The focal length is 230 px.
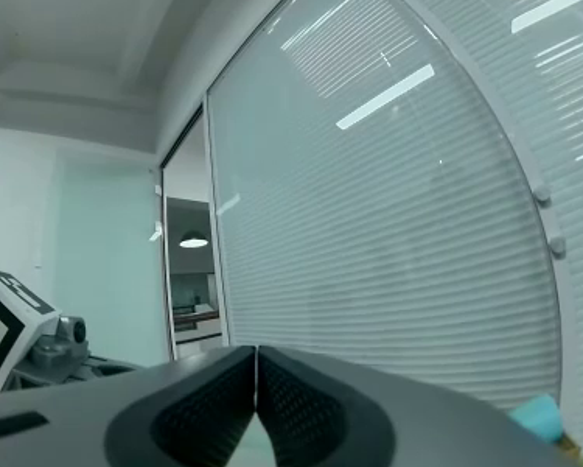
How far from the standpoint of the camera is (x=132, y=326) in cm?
124.5

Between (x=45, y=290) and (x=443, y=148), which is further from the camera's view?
(x=45, y=290)

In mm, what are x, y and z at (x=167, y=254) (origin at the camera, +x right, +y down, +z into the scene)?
(-879, 153, 1521)

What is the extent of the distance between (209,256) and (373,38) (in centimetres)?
363.5

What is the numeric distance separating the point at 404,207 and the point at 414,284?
0.171 metres

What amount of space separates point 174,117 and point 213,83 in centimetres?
52.8

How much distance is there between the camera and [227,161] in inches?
38.69

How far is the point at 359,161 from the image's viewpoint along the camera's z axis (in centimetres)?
59.6

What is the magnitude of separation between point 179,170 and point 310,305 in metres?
1.651

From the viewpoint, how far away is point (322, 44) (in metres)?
0.668

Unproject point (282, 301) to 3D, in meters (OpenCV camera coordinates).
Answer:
(-0.027, 0.217, 0.740)

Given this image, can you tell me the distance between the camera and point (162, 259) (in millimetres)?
1496

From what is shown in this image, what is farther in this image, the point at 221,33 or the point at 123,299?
the point at 123,299

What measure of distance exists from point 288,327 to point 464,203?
22.84 inches

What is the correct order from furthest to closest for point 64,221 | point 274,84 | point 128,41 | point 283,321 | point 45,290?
1. point 128,41
2. point 64,221
3. point 45,290
4. point 274,84
5. point 283,321

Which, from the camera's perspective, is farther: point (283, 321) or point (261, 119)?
point (261, 119)

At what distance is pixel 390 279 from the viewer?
53.4cm

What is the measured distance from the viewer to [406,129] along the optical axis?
0.518m

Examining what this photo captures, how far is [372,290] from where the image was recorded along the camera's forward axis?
1.839 feet

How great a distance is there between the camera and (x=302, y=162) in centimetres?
71.6

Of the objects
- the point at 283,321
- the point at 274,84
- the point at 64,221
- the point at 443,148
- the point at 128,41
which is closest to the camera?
the point at 443,148

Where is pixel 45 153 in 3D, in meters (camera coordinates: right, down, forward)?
(-1.692, -0.570, 1.072)

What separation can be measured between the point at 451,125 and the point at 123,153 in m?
1.978
